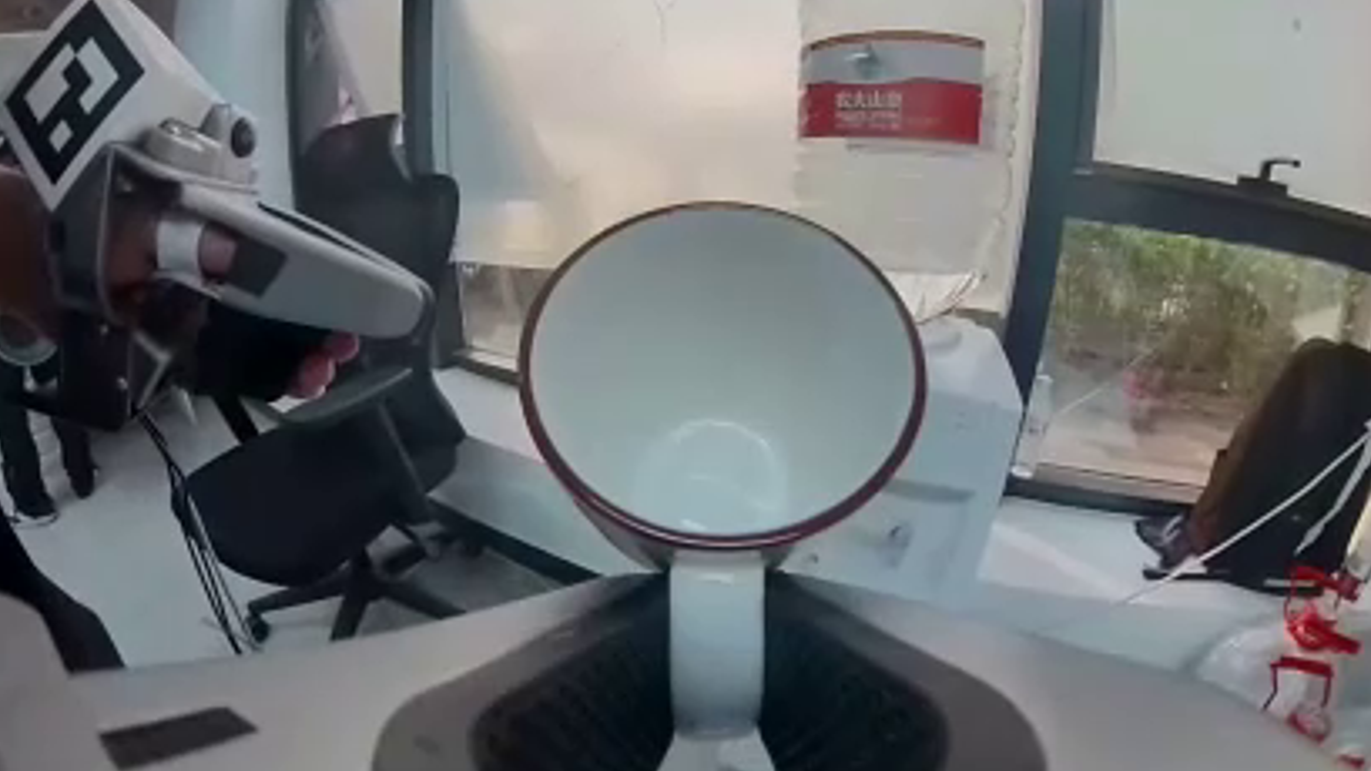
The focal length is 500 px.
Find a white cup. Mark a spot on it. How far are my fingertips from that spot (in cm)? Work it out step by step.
Where the fingertips would meet: pixel (701, 564), depth ≈ 10.7 cm
White cup: pixel (722, 370), depth ≈ 10.9 cm
Forward = object depth − fingertip depth = 10.9 − 10.7 = 0.2 cm
Right of the fingertips ≈ 0.5 cm
Down from the fingertips ≈ -4.4 cm
Straight-line distance = √(forward² + right² + down²) = √(0.2² + 0.5² + (-4.4)²) = 4.4 cm
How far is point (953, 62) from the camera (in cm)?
41.9
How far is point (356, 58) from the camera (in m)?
1.60
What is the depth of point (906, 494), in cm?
51.9
